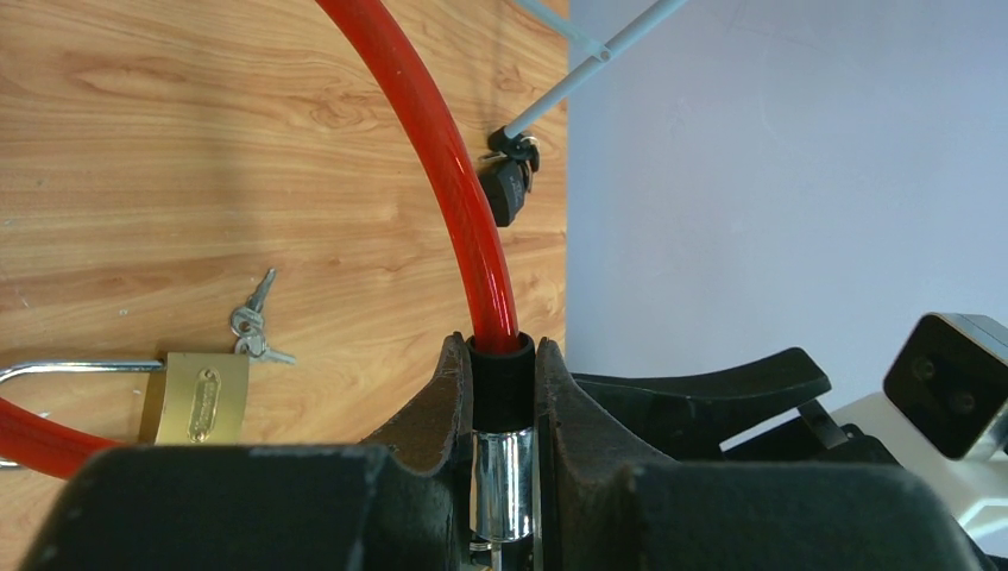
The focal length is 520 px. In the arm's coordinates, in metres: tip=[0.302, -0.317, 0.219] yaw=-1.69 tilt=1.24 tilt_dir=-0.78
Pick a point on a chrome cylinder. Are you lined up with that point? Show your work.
Chrome cylinder: pixel (502, 451)
Where the gripper would land if it went straight down: (134, 312)
Error right in the picture ≈ -0.023 m (measured parallel to the ground, though from here the point appears right of the landing spot)
Error up in the picture ≈ -0.021 m
Picture right, in the arm's axes = (cos(yaw), sin(yaw)) = (cos(-1.69), sin(-1.69)) = (-0.119, -0.993)
Picture up, in the arm's axes = (-sin(yaw), cos(yaw)) = (0.993, -0.119)
Move = error right · picture right + error up · picture up = -0.023 · (-0.119, -0.993) + (-0.021) · (0.993, -0.119) = (-0.018, 0.025) m
New position = tip + move = (0.302, -0.317) + (-0.018, 0.025) = (0.284, -0.292) m
Distance to move = √((-0.018)² + 0.025²) = 0.031 m
Lined up (within 0.02 m)? 0.031 ≥ 0.02, so no
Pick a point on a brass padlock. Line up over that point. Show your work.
Brass padlock: pixel (197, 393)
Where the gripper would land if it went straight down: (134, 312)
Error right in the picture ≈ 0.022 m
Error up in the picture ≈ -0.043 m
Picture right, in the arm's axes = (cos(yaw), sin(yaw)) = (cos(-1.69), sin(-1.69)) = (-0.119, -0.993)
Picture up, in the arm's axes = (-sin(yaw), cos(yaw)) = (0.993, -0.119)
Move = error right · picture right + error up · picture up = 0.022 · (-0.119, -0.993) + (-0.043) · (0.993, -0.119) = (-0.045, -0.017) m
New position = tip + move = (0.302, -0.317) + (-0.045, -0.017) = (0.257, -0.334) m
Distance to move = √((-0.045)² + (-0.017)²) = 0.048 m
Lined up before moving (within 0.02 m)? 0.048 ≥ 0.02, so no
